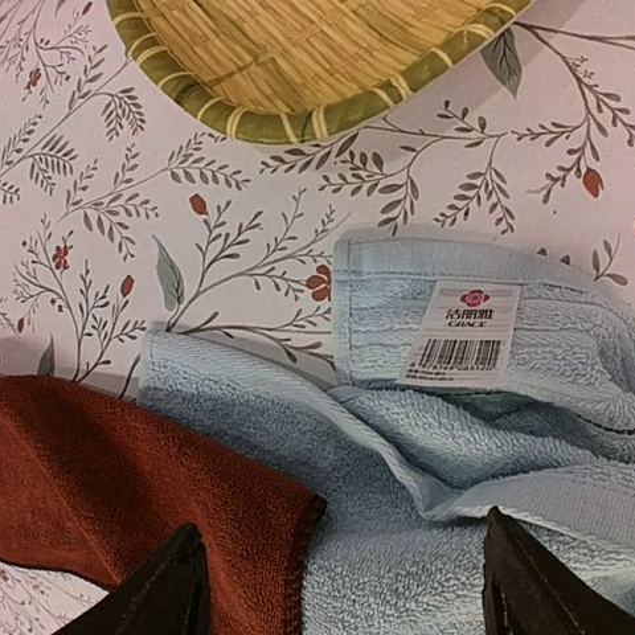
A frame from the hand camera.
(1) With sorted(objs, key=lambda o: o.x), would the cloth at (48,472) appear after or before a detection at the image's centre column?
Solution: before
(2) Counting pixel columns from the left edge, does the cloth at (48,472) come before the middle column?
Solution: yes
